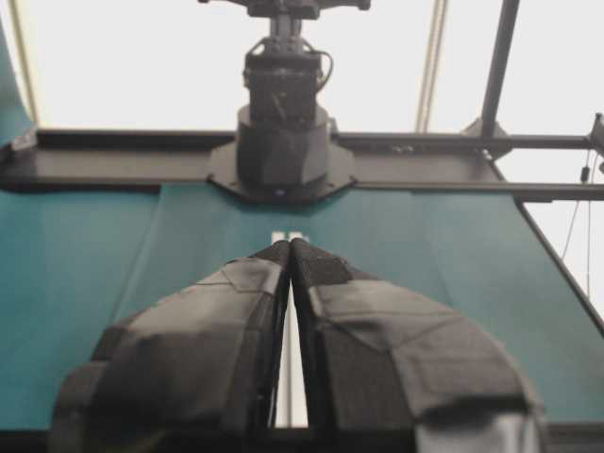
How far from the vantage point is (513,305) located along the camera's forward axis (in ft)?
1.593

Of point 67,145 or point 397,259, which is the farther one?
point 67,145

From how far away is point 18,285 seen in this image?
49.7cm

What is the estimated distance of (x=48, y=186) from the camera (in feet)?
2.101

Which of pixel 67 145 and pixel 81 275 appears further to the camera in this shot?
pixel 67 145

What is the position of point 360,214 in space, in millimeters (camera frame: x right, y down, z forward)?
(70, -8, 600)

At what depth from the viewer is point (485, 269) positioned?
0.529m

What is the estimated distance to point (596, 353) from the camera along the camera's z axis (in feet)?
1.433

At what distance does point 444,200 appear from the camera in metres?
0.639

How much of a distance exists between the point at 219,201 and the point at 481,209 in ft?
0.895

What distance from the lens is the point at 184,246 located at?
543mm

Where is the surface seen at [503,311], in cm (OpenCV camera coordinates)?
(16.9, 7.1, 47.8)

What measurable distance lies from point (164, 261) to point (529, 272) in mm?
320

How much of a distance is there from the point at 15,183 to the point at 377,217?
1.264 ft

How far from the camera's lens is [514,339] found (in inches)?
17.65

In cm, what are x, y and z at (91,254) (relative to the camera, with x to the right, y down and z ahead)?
(-17.9, 2.8, 53.8)

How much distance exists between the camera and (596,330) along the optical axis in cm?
45.9

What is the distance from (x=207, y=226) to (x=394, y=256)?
0.585 ft

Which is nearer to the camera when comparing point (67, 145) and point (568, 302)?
point (568, 302)

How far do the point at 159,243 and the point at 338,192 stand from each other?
20.0cm

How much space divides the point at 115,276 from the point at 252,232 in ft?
0.432
